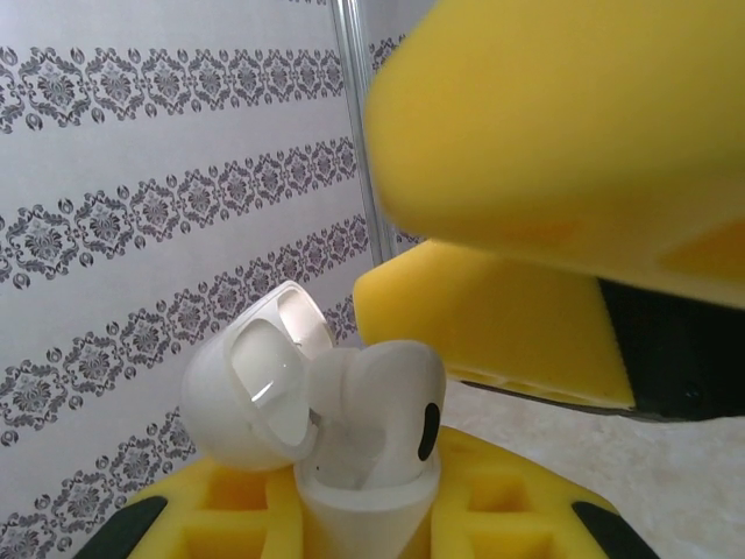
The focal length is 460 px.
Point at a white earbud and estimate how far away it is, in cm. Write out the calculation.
Position in the image: (384, 390)
Endpoints: (371, 346), (389, 486)
Apparent span = √((389 − 371)² + (486 − 346)²) = 141 px
Real span ≈ 2.0 cm
Distance = focal length × real span ÷ apparent span = 460 × 2.0 ÷ 141 = 6.5 cm
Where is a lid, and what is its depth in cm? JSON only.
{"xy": [245, 404], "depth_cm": 5.6}
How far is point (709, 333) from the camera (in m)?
0.097
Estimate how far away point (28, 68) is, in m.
0.415
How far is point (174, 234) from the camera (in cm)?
54.1
